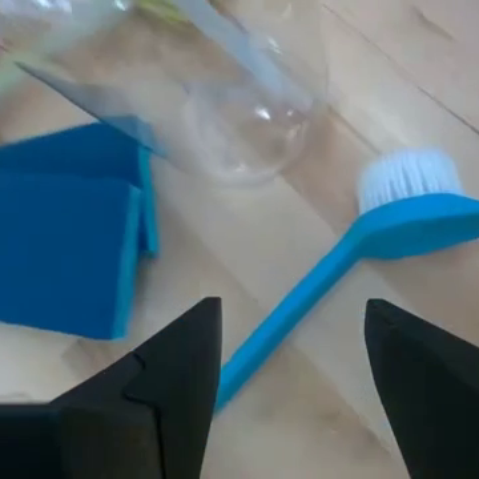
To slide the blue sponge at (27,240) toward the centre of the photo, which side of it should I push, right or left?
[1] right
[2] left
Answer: [2] left
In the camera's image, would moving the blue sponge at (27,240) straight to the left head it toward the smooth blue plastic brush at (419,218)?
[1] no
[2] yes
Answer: [1] no
